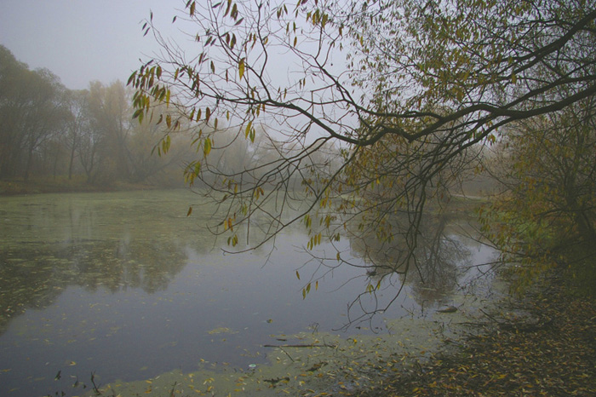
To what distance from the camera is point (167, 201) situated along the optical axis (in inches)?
864

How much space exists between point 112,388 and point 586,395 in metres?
4.00

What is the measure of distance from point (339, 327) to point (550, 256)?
2.86 m

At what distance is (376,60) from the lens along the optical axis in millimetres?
5793

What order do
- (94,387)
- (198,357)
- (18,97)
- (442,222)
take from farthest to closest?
(18,97) → (442,222) → (198,357) → (94,387)

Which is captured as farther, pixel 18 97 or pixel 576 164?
pixel 18 97

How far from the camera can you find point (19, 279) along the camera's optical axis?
258 inches

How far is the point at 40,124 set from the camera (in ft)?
81.1

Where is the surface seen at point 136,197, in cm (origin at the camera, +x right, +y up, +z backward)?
(-986, 8, -2381)

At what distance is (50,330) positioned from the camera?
4812 millimetres

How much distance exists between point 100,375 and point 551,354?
14.8 feet

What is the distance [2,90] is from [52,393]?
2550cm

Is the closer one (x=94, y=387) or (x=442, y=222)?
(x=94, y=387)

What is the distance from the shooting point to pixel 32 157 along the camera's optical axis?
83.1ft

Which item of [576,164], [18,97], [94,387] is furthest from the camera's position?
[18,97]

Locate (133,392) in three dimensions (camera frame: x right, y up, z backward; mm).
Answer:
(-1498, -1761, -3543)

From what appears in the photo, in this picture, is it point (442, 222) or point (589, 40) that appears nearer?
point (589, 40)

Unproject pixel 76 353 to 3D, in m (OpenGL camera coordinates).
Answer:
(-2.43, -1.69, -4.27)

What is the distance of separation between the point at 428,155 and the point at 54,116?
2816 cm

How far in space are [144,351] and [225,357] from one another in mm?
935

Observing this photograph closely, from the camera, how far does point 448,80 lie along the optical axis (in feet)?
12.2

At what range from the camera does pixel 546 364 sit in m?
3.73

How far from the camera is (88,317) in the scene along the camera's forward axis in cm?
527
